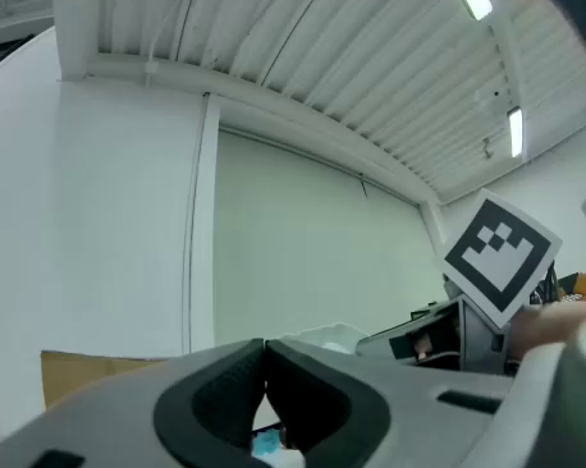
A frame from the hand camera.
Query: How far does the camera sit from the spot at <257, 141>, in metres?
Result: 1.718 metres
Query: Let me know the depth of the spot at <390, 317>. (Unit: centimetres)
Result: 177.4 centimetres
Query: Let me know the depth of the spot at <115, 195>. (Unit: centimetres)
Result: 68.2 centimetres
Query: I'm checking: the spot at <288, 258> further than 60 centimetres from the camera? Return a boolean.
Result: True
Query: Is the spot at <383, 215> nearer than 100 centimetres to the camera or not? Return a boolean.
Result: False
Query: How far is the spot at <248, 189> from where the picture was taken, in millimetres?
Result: 1408 millimetres
